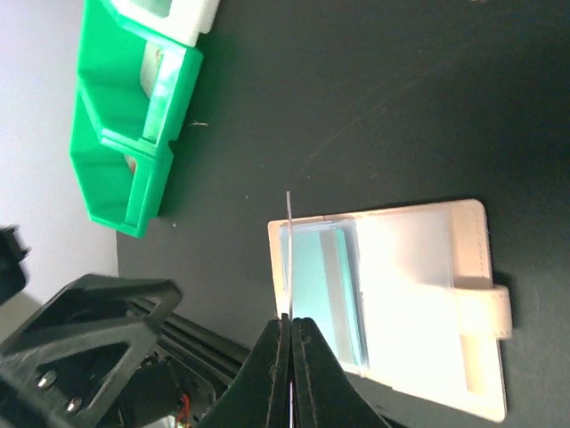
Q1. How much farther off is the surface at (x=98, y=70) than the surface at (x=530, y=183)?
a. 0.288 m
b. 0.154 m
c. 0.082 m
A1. a

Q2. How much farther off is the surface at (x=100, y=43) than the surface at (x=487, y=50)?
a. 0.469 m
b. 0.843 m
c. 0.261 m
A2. c

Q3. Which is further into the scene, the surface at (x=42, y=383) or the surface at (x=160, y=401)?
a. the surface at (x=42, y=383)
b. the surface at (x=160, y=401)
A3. b

